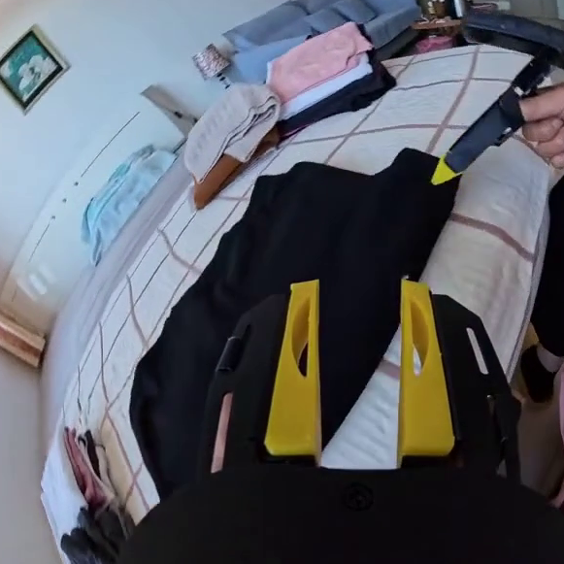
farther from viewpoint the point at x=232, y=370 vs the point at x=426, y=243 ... point at x=426, y=243
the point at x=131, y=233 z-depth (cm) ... 113.7
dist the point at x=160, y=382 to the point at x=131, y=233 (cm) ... 95.4
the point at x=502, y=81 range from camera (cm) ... 29.5
